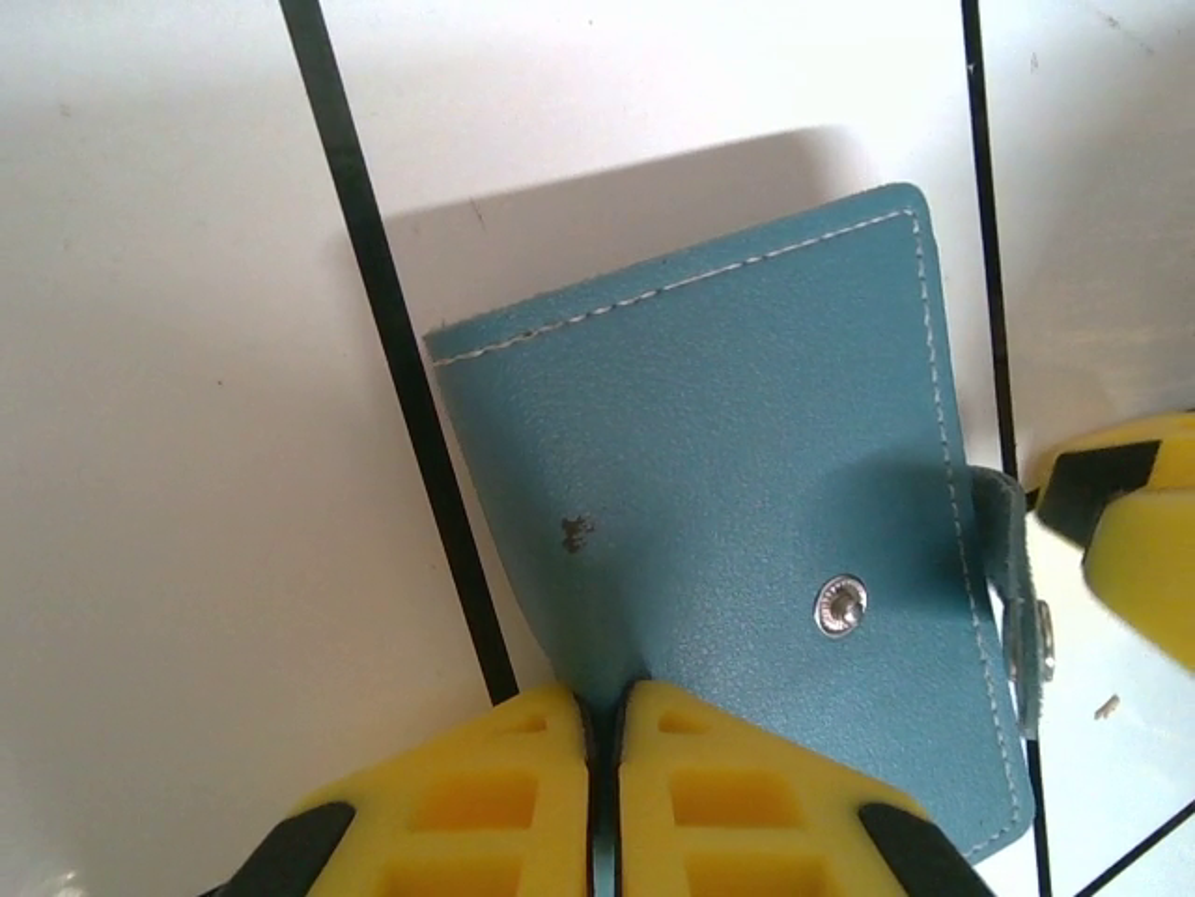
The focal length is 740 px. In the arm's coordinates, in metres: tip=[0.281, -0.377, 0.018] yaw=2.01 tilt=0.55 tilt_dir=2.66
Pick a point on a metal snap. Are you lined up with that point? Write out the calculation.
Metal snap: pixel (841, 606)
Going straight down, the gripper lands at: (572, 688)
Offset right in the picture ~ 0.031 m
Offset up in the picture ~ 0.013 m
Picture right, in the arm's axes = (cos(yaw), sin(yaw)) = (cos(2.01), sin(2.01)) = (-0.425, 0.905)
Picture up, in the arm's axes = (-sin(yaw), cos(yaw)) = (-0.905, -0.425)
Move = offset right * picture right + offset up * picture up = 0.031 * (-0.425, 0.905) + 0.013 * (-0.905, -0.425) = (-0.025, 0.023) m
Goal = tip + move = (0.281, -0.377) + (-0.025, 0.023) = (0.256, -0.354) m
Length of the move = sqrt((-0.025)**2 + 0.023**2) = 0.034 m
Lined up (within 0.02 m)? 0.034 >= 0.02, so no
